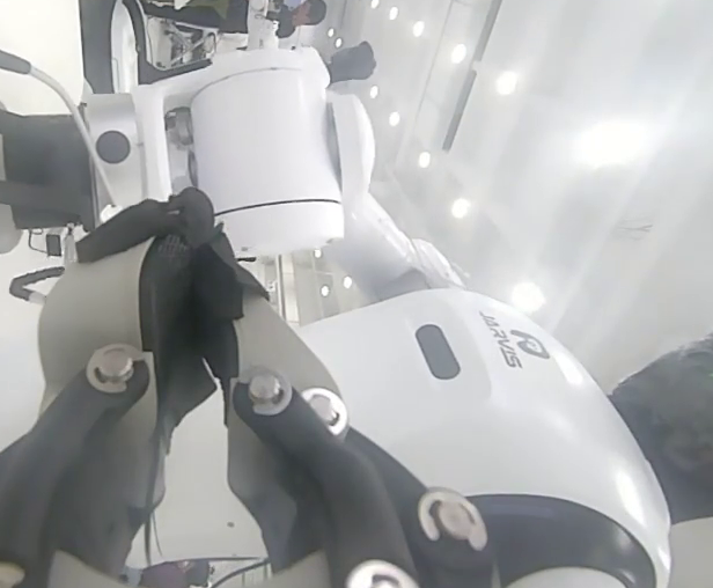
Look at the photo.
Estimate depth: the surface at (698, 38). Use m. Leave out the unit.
4.829
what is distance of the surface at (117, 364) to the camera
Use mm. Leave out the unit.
86
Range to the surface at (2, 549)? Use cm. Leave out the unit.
5.6
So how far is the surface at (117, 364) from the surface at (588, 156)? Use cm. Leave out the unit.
594.4
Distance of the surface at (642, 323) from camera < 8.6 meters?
yes
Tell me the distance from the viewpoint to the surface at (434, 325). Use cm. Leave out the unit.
53.9
